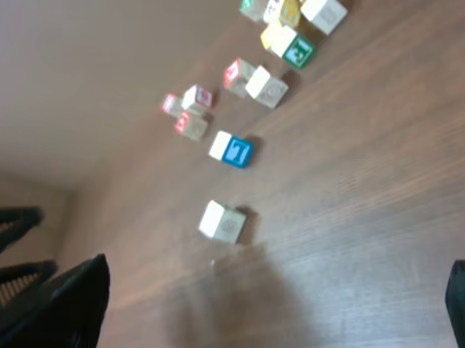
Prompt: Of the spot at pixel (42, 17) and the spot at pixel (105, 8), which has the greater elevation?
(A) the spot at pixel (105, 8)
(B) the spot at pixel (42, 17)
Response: B

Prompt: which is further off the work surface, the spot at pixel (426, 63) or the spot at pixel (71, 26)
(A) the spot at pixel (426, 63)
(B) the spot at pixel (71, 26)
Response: B

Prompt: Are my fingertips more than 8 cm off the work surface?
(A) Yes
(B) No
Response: A

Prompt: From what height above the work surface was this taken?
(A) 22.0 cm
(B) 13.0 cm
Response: A

